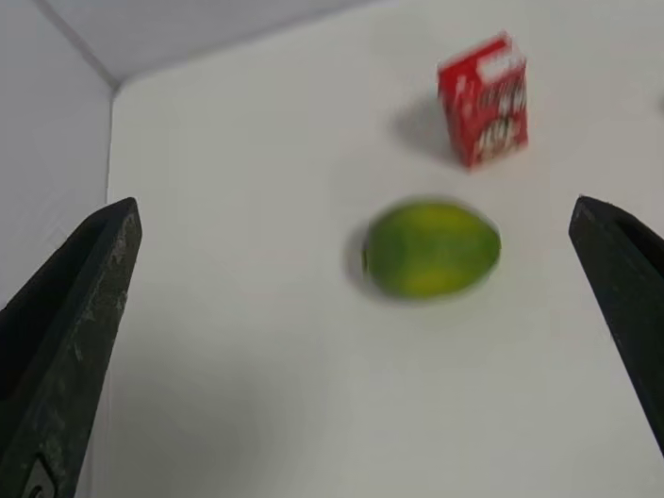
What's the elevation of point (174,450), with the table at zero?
Its height is 0.0 inches.
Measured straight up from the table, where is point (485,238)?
It's 1.9 inches up.
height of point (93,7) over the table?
Its height is 3.5 inches.
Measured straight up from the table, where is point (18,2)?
Its height is 5.3 inches.
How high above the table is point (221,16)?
Its height is 1.3 inches.
